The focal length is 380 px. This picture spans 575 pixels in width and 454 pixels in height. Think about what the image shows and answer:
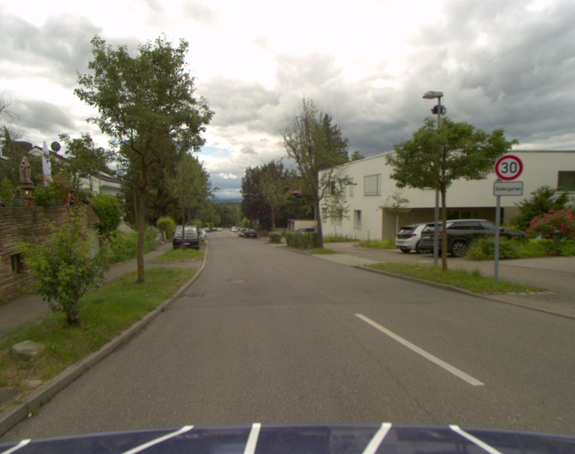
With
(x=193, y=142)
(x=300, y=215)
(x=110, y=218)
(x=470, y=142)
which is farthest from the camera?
(x=300, y=215)

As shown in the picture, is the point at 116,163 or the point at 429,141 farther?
the point at 429,141

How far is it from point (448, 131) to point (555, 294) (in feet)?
14.8

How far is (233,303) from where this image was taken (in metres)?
8.46

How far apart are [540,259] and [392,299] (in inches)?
406

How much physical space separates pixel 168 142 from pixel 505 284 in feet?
28.6

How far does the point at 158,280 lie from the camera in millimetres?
11027

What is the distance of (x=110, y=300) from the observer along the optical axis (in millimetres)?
7468

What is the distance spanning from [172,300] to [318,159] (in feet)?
48.8

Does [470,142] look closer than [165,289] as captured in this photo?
No

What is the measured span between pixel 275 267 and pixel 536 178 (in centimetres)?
2874

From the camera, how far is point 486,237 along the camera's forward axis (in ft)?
52.9

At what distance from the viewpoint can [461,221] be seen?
36636 millimetres

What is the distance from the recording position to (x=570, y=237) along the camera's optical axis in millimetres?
16502

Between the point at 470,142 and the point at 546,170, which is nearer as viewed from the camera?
the point at 470,142

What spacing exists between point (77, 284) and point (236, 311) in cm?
340

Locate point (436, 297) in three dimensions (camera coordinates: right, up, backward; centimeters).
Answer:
(341, -164, -931)

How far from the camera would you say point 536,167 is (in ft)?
111

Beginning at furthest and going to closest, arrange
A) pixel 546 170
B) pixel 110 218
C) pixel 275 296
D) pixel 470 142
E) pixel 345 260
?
pixel 546 170 → pixel 345 260 → pixel 110 218 → pixel 470 142 → pixel 275 296

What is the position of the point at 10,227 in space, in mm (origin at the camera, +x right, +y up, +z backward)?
(-6662, -20, -8697)

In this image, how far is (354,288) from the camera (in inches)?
415

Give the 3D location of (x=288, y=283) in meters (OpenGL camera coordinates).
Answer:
(-0.04, -1.64, -11.14)

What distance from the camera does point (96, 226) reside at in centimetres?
1619
